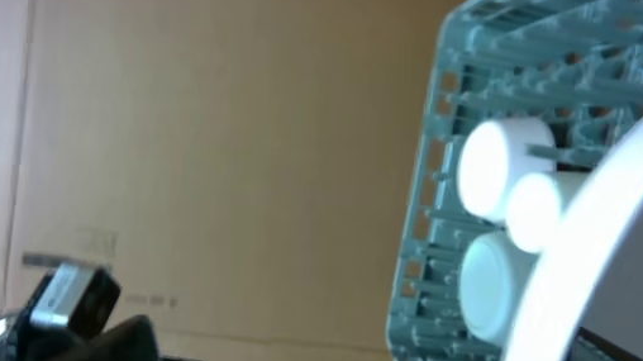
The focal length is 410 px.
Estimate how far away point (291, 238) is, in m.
0.638
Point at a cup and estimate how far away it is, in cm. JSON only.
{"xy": [544, 190], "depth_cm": 29.0}
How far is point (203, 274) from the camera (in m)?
0.637
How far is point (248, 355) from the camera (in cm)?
65.1
